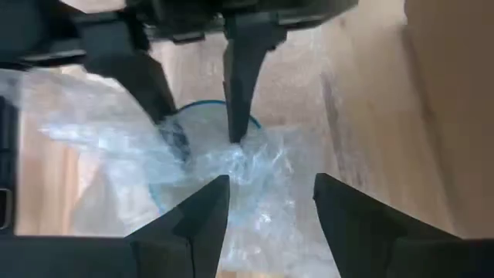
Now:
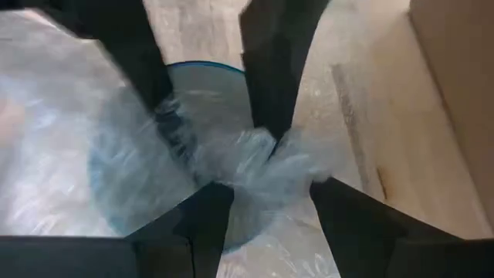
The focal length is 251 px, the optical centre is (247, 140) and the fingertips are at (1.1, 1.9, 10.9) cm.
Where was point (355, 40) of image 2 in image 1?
[341, 53]
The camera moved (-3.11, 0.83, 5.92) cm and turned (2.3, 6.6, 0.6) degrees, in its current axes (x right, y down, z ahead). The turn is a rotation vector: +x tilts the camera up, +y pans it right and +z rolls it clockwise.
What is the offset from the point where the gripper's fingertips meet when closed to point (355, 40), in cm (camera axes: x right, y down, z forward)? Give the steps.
In image 1: (341, 53)
Lens distortion: small
With the camera's turn undone = (341, 53) rotated by (-2.3, -6.6, -0.6) degrees = (307, 66)
Parallax in x = 307 - 355 = -48 px
Pixels from centre = 307 - 247 = 60 px
Depth = (focal length × move right - pixels from centre × move ahead) / parallax = (251 × (-3.11) - 60 × 5.92) / (-48) = (-780.61 - 355.2) / (-48) = -1135.81 / (-48) = 23.7 cm
Right of the camera = (x - centre x) × depth / focal length = (355 - 247) × 23.7 / 251 = 10.2 cm
Down from the camera = (y - centre y) × depth / focal length = (40 - 140) × 23.7 / 251 = -9.4 cm
From the fingertips = (right, down, depth) - fingertips = (10.2, -9.4, 23.7) - (1.1, 1.9, 10.9) = (9.1, -11.3, 12.8) cm
Between the fingers? no
